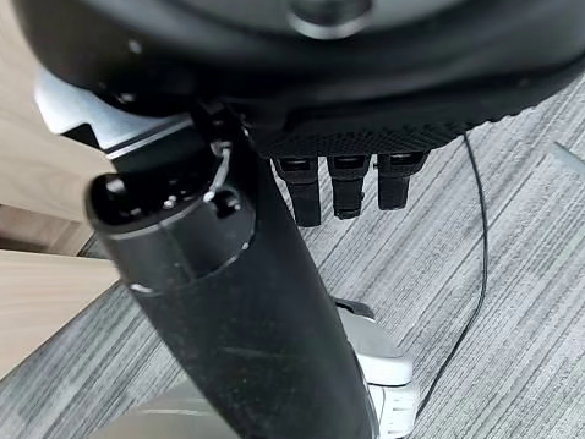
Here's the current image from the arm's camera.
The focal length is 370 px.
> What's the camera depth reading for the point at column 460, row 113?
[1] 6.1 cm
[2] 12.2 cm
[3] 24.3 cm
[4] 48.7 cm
[1]
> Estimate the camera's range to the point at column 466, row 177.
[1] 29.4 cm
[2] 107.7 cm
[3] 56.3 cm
[3]
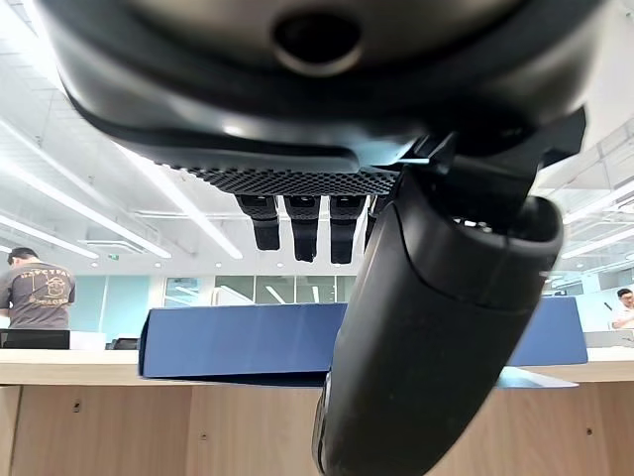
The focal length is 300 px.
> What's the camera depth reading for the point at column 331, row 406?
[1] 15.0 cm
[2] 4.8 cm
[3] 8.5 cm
[3]
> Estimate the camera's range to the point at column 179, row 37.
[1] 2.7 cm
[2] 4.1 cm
[2]
